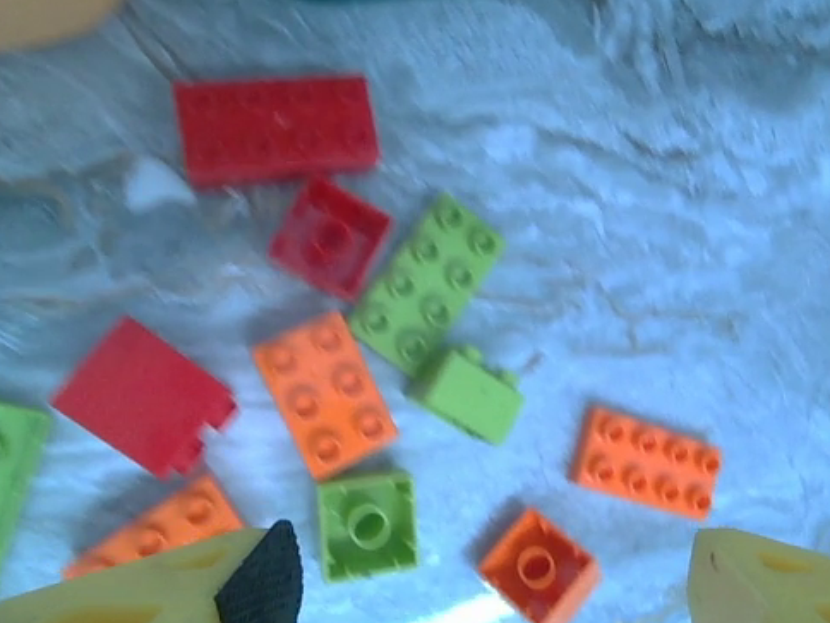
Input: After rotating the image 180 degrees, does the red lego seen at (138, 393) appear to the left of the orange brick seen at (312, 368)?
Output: no
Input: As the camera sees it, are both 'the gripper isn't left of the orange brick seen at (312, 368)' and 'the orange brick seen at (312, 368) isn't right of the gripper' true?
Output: yes
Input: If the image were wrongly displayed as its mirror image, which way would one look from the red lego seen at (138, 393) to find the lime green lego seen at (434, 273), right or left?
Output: left
